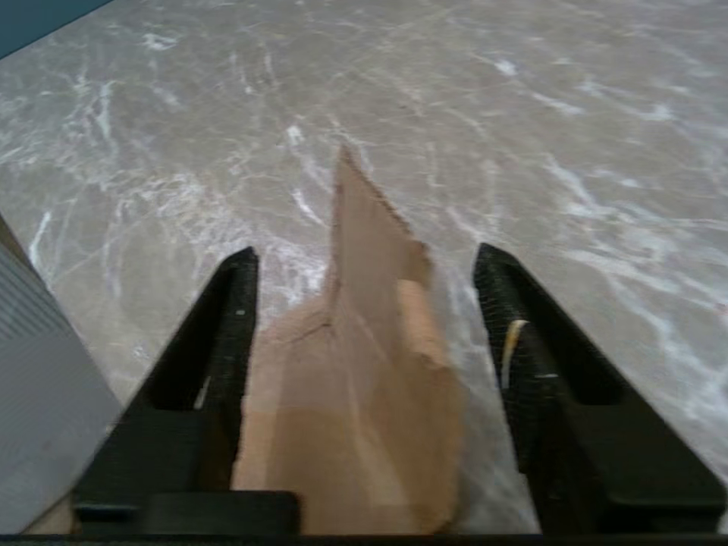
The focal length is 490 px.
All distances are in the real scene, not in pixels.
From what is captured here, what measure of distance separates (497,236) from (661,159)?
0.216 feet

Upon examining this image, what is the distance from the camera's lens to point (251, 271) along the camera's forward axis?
0.105 meters

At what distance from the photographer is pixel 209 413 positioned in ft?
0.231

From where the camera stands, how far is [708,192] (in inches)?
6.57

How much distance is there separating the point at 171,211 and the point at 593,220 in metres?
0.162

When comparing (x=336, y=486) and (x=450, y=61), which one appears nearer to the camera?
(x=336, y=486)

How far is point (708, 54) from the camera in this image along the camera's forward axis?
0.214m

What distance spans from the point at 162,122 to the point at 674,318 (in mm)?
239

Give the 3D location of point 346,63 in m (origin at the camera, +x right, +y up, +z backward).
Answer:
(-0.010, 0.110, -0.260)

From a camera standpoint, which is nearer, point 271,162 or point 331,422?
point 331,422

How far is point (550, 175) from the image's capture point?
0.183 metres

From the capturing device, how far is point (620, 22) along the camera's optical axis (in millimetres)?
241

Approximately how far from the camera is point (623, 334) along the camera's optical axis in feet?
0.458

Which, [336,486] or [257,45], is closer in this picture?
[336,486]

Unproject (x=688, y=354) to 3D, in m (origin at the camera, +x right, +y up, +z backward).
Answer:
(0.084, -0.021, -0.133)

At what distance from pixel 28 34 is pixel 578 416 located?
462 millimetres

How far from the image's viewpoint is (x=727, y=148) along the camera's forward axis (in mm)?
178
